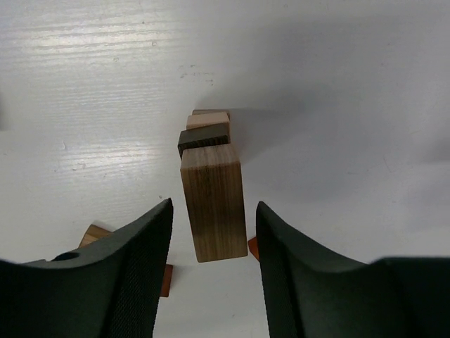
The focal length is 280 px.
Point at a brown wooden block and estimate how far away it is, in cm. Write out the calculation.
Position in the image: (214, 134)
Endpoints: (178, 145), (228, 130)
Size in the image = sqrt((228 - 178)^2 + (145 - 130)^2) = 52 px
Real size ≈ 3.1 cm
Distance = focal length * real size / size in the image = 280 * 3.1 / 52 = 16.7 cm
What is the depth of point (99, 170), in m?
0.24
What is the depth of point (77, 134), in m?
0.23
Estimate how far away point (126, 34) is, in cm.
20.0
